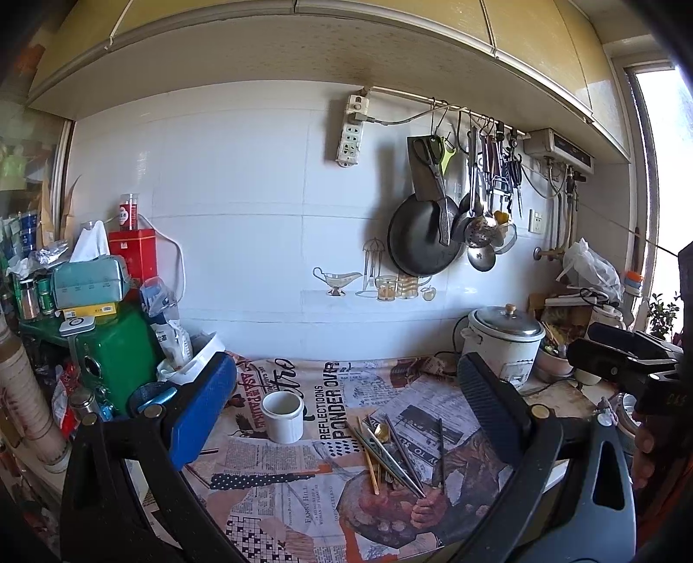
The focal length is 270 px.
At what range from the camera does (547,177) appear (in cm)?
74.8

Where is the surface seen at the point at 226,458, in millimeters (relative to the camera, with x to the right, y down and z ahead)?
(-244, 364, 407)

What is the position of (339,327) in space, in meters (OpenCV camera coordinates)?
(-0.023, 0.139, 0.751)

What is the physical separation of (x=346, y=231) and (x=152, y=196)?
56.0 centimetres

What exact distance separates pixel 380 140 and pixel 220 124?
17.11 inches

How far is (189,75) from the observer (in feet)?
1.45

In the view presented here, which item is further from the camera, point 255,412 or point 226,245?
point 226,245

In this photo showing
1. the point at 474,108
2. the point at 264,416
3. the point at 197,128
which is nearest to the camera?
the point at 264,416

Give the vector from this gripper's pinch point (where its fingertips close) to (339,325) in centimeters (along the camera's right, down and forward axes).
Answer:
(-2.2, 9.9, 61.9)

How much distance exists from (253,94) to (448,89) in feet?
1.71

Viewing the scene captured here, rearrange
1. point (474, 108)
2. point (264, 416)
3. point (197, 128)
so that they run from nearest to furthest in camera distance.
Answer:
1. point (264, 416)
2. point (197, 128)
3. point (474, 108)

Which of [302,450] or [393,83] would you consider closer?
[302,450]

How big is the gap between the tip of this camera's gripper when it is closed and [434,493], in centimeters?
46.1

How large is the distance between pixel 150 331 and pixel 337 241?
54.8cm

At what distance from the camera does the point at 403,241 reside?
0.65 meters

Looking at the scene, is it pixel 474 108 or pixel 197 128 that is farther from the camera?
pixel 474 108

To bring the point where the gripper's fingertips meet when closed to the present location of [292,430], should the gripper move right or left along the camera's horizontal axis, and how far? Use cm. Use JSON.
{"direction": "left", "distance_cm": 11.2}

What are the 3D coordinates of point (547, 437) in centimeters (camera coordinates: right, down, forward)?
(5.9, 4.7, 5.1)

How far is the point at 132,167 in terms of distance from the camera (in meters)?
0.53

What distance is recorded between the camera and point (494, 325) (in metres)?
0.64

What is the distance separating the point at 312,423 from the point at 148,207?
2.350 ft

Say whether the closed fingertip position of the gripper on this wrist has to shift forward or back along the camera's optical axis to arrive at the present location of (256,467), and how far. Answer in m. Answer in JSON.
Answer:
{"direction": "forward", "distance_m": 0.271}

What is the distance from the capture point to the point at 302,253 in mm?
684

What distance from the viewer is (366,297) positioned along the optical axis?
2.441ft

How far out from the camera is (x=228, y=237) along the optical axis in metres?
0.64

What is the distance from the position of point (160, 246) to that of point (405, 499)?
829 millimetres

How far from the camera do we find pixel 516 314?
693 millimetres
